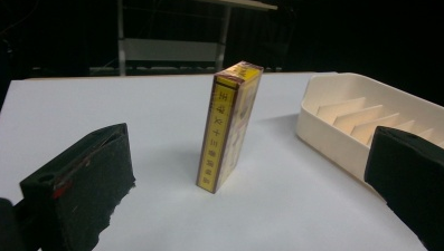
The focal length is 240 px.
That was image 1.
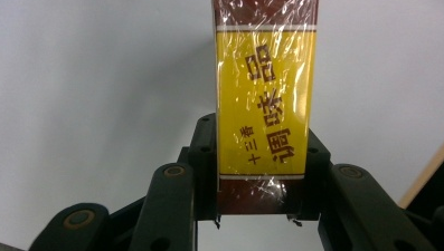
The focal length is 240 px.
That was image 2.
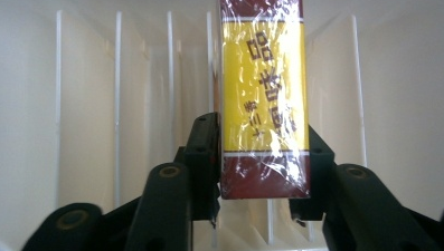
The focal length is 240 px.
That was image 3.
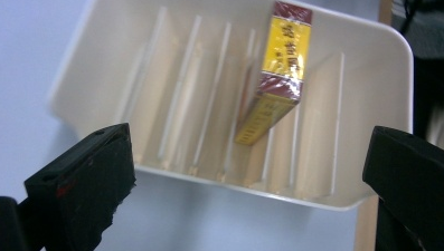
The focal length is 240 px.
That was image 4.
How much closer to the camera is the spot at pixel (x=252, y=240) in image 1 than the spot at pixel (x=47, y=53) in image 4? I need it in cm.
4.4

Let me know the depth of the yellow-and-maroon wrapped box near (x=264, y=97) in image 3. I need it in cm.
7.2

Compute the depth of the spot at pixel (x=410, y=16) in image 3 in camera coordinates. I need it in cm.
12.8

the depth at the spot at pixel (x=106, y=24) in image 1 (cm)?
171.3

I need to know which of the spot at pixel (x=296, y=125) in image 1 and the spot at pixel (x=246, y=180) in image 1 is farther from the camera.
spot at pixel (x=296, y=125) in image 1

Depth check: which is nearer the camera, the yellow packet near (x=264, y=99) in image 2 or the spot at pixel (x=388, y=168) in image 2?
yellow packet near (x=264, y=99) in image 2

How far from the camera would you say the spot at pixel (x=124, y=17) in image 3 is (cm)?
14.2

